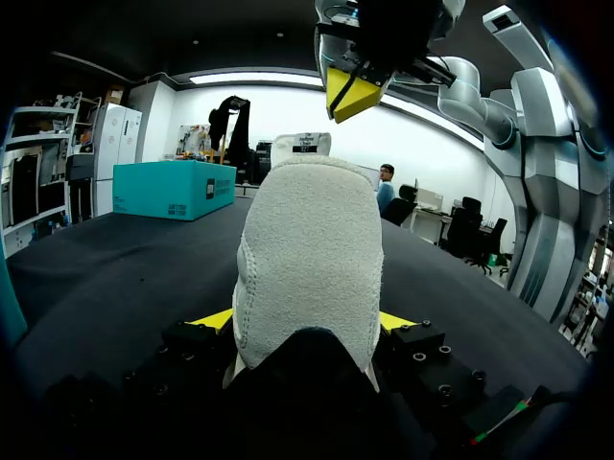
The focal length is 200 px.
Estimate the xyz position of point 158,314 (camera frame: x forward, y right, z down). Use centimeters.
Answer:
(12.8, -12.3, 6.7)

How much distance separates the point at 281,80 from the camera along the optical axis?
98.26 inches

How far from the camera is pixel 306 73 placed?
230.2 centimetres

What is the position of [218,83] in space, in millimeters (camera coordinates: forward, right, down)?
(2554, -1511, -2628)

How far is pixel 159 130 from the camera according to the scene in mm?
2491

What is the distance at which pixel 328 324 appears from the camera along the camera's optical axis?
63 millimetres

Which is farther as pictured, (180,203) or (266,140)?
(266,140)

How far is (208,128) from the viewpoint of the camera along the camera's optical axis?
9.183 feet

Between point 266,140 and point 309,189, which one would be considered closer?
point 309,189

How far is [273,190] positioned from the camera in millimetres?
80

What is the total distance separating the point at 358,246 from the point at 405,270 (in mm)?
279

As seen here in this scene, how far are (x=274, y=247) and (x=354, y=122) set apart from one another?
3469 millimetres

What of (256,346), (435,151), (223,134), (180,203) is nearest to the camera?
(256,346)

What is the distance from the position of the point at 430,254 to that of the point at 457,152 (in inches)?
167.04

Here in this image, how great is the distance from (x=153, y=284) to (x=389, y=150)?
359.9cm

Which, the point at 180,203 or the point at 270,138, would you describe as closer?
the point at 180,203

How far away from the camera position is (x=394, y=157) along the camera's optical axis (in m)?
3.059

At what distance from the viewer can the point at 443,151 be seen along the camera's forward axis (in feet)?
10.008

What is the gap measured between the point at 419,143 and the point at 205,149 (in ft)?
12.350

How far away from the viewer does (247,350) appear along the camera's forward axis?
6.4cm

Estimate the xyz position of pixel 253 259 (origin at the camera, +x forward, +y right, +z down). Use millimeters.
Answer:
(73, -19, 9)

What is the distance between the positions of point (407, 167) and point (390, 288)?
3.557m

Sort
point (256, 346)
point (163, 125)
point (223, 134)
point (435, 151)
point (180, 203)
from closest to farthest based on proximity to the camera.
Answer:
1. point (256, 346)
2. point (180, 203)
3. point (223, 134)
4. point (163, 125)
5. point (435, 151)
